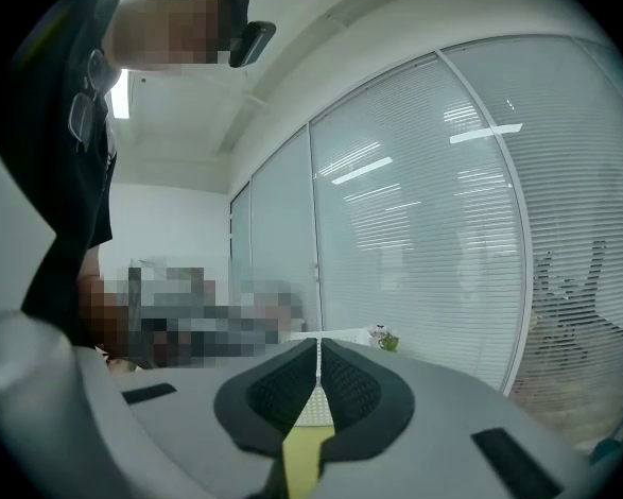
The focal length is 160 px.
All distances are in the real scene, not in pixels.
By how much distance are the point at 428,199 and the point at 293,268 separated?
99.6 cm

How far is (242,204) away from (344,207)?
167.4cm

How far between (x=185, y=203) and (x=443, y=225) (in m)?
2.97

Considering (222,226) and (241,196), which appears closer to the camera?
(241,196)

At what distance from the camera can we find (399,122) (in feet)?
2.17

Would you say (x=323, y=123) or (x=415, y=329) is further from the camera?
(x=323, y=123)

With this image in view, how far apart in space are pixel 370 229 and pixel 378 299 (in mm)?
367

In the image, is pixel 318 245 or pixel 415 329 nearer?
pixel 415 329

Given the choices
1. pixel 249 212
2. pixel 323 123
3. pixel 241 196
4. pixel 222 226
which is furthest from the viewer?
pixel 222 226

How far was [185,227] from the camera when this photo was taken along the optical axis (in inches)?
81.29

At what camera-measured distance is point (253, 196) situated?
6.002 ft

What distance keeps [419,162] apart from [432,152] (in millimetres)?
79

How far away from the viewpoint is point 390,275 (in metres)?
0.72

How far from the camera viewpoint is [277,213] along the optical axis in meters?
1.43

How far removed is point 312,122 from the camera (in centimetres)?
113.6

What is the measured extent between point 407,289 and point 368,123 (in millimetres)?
954

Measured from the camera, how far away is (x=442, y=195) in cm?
55.0

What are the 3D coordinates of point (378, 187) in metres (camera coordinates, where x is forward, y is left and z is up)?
(0.771, -0.344, 0.326)

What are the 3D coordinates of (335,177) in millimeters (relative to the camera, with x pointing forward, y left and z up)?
(973, -152, 457)

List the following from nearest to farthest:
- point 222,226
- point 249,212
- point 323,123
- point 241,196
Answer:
point 323,123 < point 249,212 < point 241,196 < point 222,226

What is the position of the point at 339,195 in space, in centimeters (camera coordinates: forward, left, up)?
(95.5, -16.7, 33.0)

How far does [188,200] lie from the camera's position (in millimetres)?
2115

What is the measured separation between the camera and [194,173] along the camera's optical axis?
218.1cm
